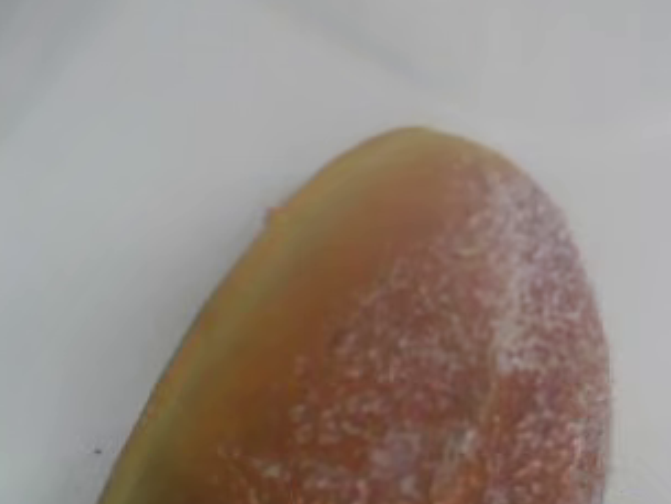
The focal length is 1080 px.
pixel x=159, y=346 depth value = 0.198 m
3D dist pixel x=555, y=318 to pixel x=632, y=315 = 0.054 m
distance camera to pixel x=82, y=287 = 0.199 m
range to pixel x=60, y=430 = 0.195 m
pixel x=381, y=53/pixel x=555, y=318 farther from lens = pixel x=381, y=53
sensor-to-pixel x=634, y=133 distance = 0.207 m
